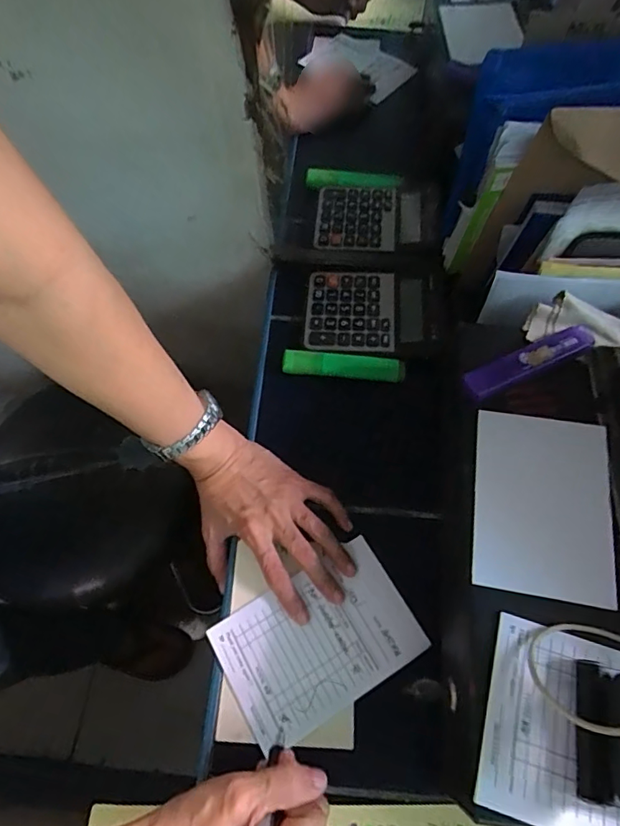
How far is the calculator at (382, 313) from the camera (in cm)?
49.6
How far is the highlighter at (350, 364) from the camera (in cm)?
47.5
